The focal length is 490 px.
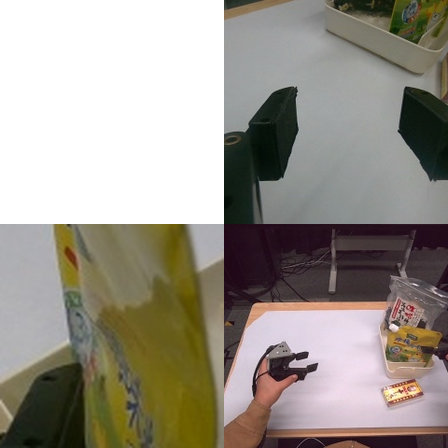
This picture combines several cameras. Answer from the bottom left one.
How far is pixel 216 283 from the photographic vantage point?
286mm

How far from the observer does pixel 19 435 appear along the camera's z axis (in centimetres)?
7.4

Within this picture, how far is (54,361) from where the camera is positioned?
0.23m

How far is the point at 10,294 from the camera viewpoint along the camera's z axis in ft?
1.11

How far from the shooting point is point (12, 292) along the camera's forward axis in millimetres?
339

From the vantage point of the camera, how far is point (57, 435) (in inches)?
2.89

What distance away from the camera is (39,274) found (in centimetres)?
35.0

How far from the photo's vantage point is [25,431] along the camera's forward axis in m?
0.07

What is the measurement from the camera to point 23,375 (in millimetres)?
227
